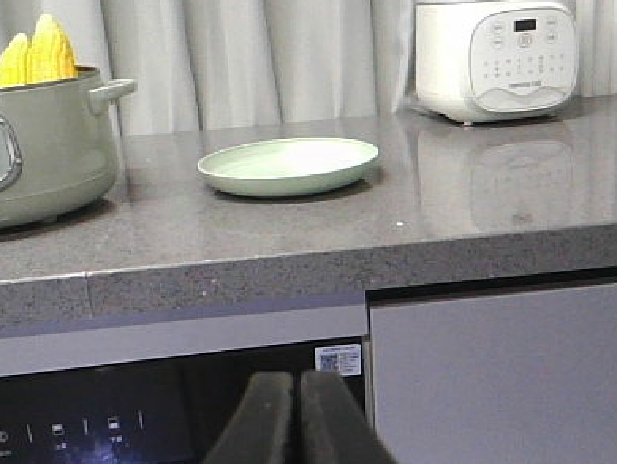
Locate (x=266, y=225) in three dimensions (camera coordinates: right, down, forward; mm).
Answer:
(-38, -5, 719)

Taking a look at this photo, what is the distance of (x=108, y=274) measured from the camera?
0.632 metres

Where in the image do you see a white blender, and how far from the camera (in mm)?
(495,7), 1042 mm

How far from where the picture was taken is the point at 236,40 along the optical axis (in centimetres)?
122.3

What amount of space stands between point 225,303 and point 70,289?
125 mm

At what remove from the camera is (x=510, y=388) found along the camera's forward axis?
2.340 ft

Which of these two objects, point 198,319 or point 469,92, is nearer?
point 198,319

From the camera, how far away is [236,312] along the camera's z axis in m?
0.666

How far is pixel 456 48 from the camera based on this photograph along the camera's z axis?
3.501 feet

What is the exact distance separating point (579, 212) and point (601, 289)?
0.225 ft

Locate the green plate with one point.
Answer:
[287, 167]

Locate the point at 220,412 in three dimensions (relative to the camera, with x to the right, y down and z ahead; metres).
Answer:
(-0.078, 0.161, 0.697)

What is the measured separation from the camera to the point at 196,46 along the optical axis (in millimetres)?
1227

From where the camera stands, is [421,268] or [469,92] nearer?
[421,268]

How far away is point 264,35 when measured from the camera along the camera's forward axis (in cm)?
121.5

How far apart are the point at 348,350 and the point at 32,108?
363mm

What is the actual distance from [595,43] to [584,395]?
73.7 centimetres

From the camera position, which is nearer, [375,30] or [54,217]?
[54,217]

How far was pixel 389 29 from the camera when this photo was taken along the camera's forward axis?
1243mm
